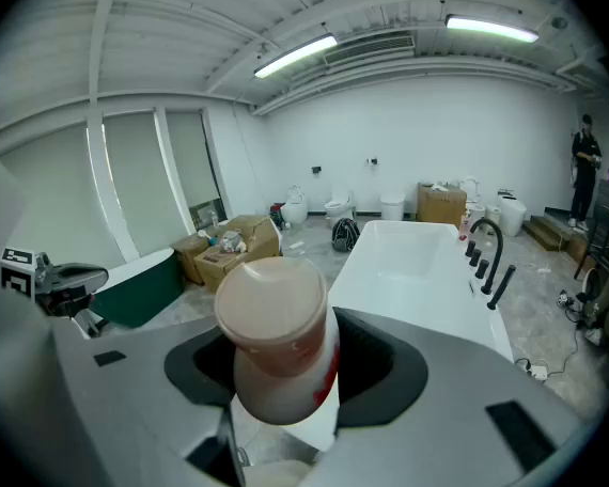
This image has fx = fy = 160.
* **true distance the spot at [276, 104] to the spot at [212, 114]:** 1.22m
* **range to the spot at [212, 114]:** 2.01m
* **viewer distance to the spot at [357, 103]:** 2.12m
* **depth at the spot at [313, 228]:** 2.92m
* **deeper of the spot at [361, 168] and the spot at [363, 279]:** the spot at [361, 168]
* **the spot at [276, 104] depth estimate:** 2.41m
* **distance between the spot at [357, 103] and the spot at [363, 279]:** 2.88m
* **depth reading for the spot at [194, 119]:** 1.88m
